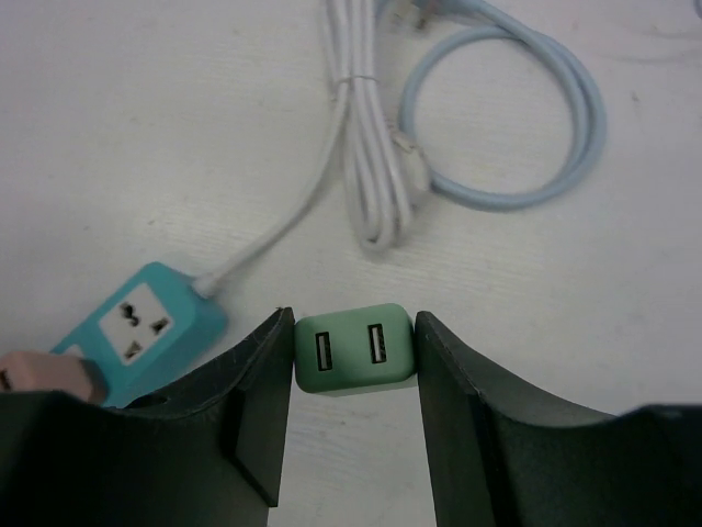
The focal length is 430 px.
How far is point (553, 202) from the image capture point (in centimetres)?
26.1

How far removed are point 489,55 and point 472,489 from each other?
0.270 metres

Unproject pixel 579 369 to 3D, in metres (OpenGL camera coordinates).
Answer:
(0.129, -0.058, -0.251)

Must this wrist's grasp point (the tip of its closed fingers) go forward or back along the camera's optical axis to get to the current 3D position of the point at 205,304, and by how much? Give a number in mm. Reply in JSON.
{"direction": "forward", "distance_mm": 94}

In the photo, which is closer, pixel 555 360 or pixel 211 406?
pixel 211 406

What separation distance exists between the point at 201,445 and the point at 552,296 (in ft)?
0.781

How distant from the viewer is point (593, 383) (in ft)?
0.818

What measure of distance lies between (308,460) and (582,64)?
297mm

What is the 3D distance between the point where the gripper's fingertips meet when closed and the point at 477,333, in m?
0.130

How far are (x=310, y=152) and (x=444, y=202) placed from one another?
90 millimetres

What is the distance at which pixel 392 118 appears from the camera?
272 mm

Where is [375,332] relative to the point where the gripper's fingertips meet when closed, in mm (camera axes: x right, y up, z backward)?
(6, -2, 13)

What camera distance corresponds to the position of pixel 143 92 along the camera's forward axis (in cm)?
28.3

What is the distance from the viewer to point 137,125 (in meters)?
0.282

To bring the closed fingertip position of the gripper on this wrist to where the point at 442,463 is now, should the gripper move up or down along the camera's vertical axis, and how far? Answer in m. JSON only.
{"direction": "down", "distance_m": 0.028}

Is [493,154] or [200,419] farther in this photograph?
[493,154]

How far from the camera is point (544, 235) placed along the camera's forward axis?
0.259 m

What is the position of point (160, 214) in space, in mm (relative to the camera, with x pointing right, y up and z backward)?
(-128, 36, -275)

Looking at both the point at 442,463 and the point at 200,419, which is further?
the point at 442,463

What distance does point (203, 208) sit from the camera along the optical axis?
0.274 metres

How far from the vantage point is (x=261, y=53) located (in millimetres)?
281

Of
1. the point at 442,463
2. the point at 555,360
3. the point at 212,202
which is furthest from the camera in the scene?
the point at 212,202

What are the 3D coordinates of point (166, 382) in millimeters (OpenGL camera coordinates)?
(-110, -63, -243)

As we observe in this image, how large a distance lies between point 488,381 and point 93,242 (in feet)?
0.910

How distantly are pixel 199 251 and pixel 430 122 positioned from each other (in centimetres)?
16.7

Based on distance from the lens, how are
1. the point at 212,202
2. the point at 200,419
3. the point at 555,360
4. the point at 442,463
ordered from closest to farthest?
1. the point at 200,419
2. the point at 442,463
3. the point at 555,360
4. the point at 212,202

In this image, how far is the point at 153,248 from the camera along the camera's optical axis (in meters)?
0.273
